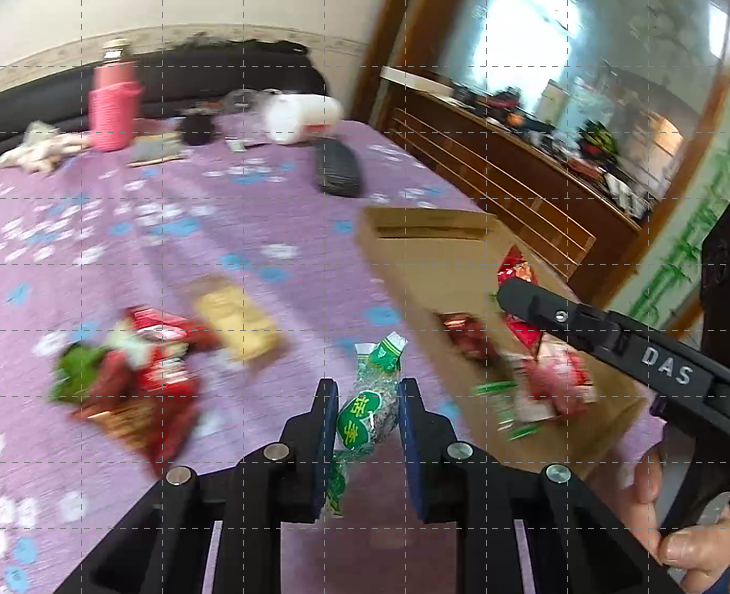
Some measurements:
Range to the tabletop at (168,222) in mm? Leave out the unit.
276
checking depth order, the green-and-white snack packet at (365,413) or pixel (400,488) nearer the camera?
green-and-white snack packet at (365,413)
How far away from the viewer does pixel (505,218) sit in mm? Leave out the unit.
970
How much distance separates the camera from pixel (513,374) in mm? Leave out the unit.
236
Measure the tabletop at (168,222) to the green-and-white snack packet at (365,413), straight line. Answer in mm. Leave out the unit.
281
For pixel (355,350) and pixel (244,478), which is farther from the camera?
pixel (355,350)
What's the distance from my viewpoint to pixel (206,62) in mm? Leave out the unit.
1013
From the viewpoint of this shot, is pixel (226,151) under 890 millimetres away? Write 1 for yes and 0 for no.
1
